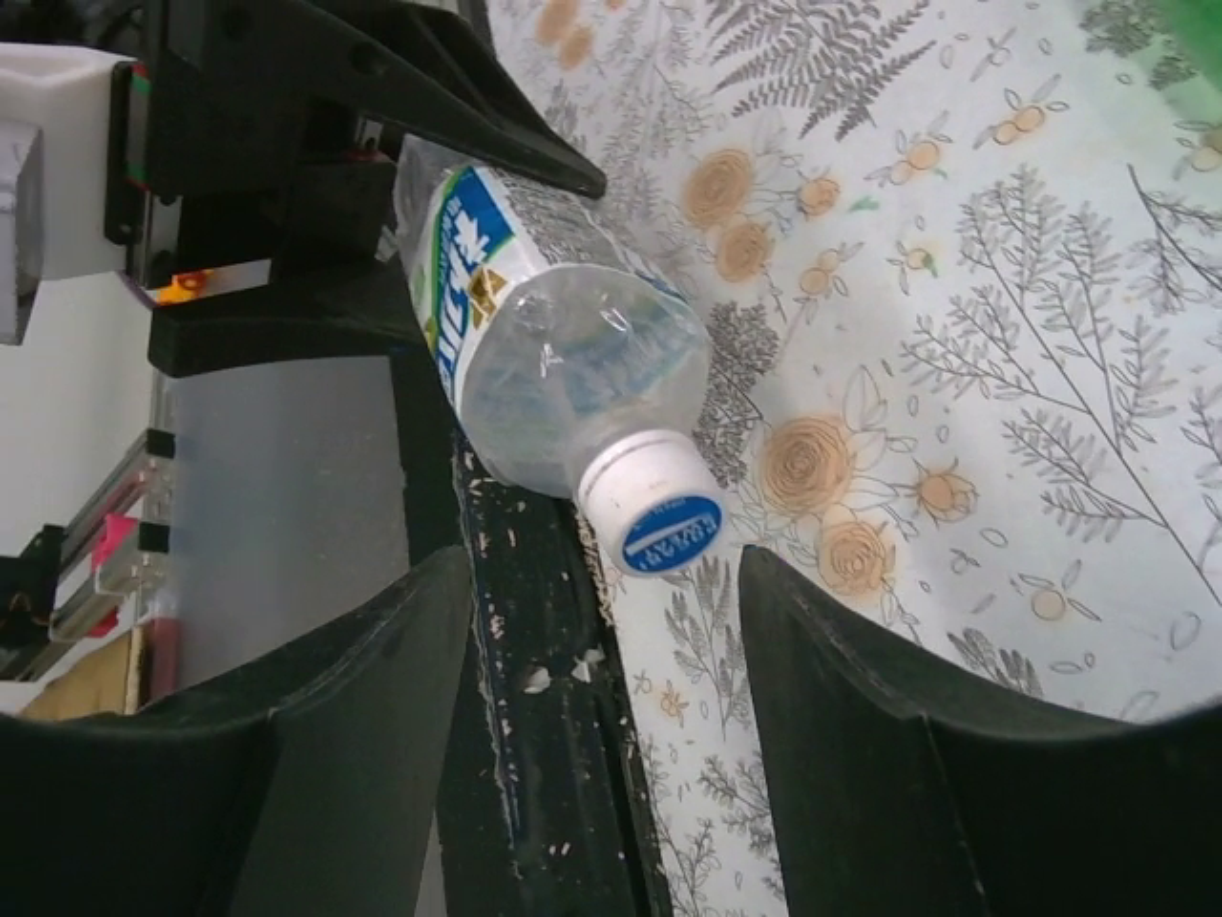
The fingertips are 15 cm off the work surface.
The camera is 26 cm above the work surface.
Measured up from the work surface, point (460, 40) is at 15 cm.
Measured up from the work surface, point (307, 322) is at 16 cm.
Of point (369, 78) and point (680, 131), point (680, 131) is lower.
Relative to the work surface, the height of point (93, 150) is 23 cm.
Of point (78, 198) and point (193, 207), point (78, 198) is higher.
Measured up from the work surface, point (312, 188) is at 17 cm.
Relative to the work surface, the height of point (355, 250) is 14 cm.
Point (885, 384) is 0 cm above the work surface.
